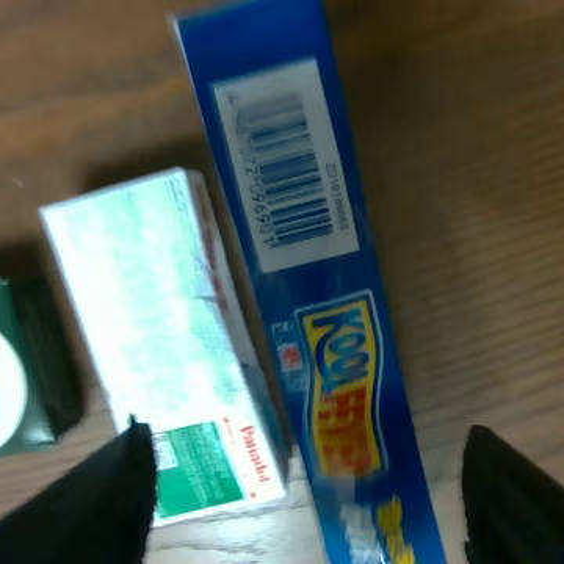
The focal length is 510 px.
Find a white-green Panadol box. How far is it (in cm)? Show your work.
Position in the image: (133, 234)
Opposite edges: (117, 185), (218, 510)
Apparent span = √((218 − 117)² + (510 − 185)²) = 340 px
Physical span ≈ 11.8 cm
Distance = focal length × physical span / apparent span = 510 × 11.8 / 340 = 17.7 cm
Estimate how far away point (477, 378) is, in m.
0.198
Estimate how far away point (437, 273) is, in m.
0.192
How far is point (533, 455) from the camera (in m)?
0.202
